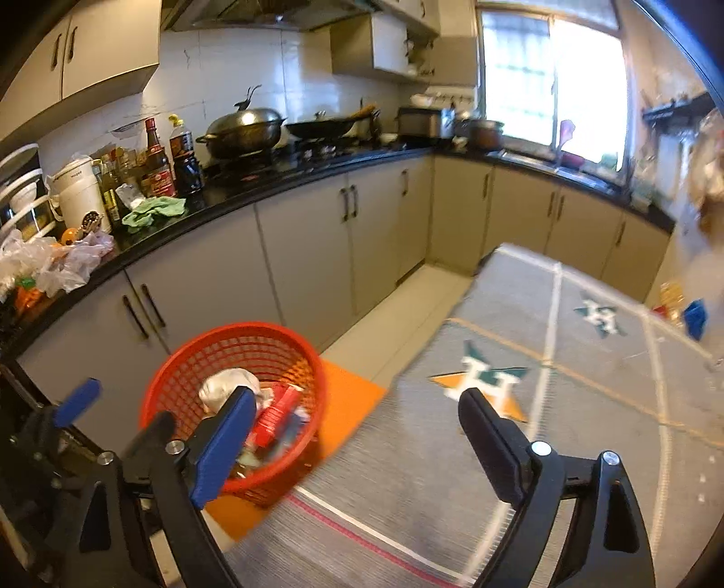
**Find the grey star-patterned cloth. Give the pixel, then the depth in cm.**
column 543, row 407, 21.2 centimeters

**Can you tell how far the basket at column 181, row 376 is from the camera in cm?**
About 28.2 centimeters.

